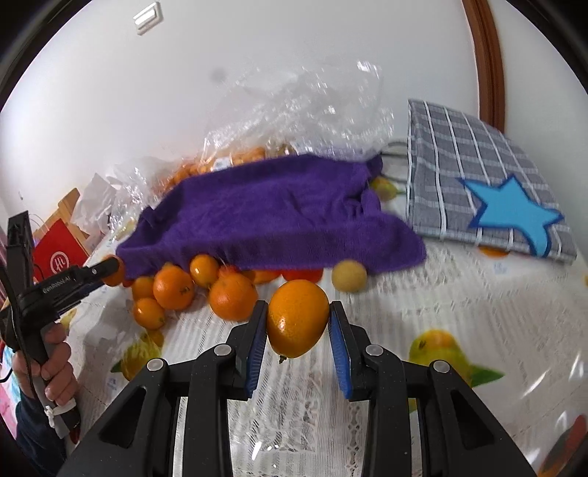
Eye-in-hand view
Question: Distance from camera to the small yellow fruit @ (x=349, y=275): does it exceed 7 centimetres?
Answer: yep

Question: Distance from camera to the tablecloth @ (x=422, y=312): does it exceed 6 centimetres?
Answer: yep

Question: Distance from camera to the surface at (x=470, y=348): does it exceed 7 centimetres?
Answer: yep

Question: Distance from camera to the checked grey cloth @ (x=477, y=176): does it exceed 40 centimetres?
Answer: nope

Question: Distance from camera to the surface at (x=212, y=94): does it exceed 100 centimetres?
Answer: nope

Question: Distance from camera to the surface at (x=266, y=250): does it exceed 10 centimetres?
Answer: yep

